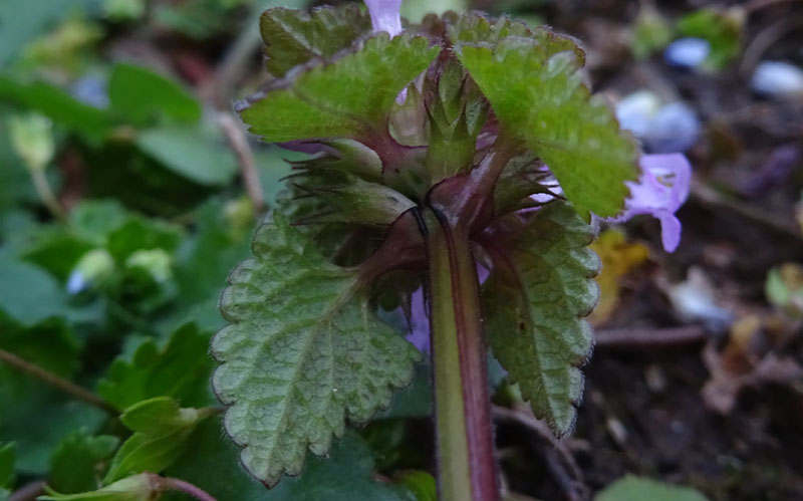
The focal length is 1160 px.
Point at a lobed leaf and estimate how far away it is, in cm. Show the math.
Location: (300, 352)
Endpoints: (294, 228), (298, 473)
Size in the image = sqrt((298 - 294)^2 + (473 - 228)^2) = 245 px
True size: about 1.8 cm
Depth = focal length * true size / size in the image = 1160 * 1.8 / 245 = 8.5 cm
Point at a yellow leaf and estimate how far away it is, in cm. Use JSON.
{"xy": [613, 269], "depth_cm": 12.1}
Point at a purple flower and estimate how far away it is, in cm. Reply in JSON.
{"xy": [659, 194], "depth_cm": 9.1}
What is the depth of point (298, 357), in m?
0.08
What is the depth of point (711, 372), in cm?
12.3
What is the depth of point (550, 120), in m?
0.08
